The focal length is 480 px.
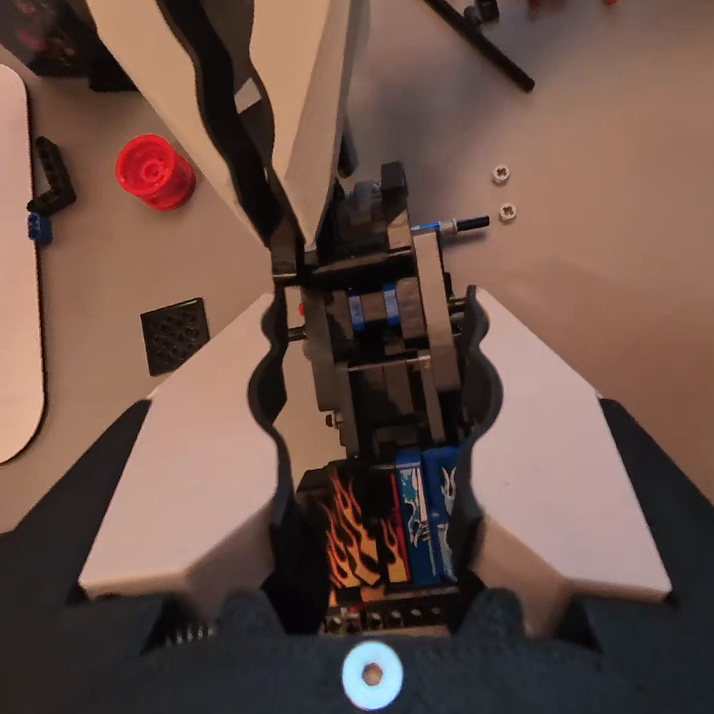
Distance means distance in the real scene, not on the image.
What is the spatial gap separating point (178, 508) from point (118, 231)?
0.22m

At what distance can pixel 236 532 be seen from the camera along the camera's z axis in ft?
0.23

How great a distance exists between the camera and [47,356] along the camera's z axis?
0.825ft

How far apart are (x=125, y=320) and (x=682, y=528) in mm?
246

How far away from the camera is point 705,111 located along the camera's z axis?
203 millimetres

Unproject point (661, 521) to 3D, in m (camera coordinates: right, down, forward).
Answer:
(0.044, 0.023, 0.068)

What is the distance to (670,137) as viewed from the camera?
0.671 ft

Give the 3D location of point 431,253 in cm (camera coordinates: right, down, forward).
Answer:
(2.4, -3.3, 14.8)

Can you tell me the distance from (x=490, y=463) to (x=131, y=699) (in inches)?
2.16

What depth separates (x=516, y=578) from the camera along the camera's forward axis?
6.7 centimetres

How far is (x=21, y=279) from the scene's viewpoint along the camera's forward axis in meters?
0.26

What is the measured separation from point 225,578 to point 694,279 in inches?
8.50

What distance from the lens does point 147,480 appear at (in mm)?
77

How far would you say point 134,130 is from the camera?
10.19 inches

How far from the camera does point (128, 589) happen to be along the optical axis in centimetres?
6.3

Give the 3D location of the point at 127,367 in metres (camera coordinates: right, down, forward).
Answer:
(-0.113, 0.004, 0.242)
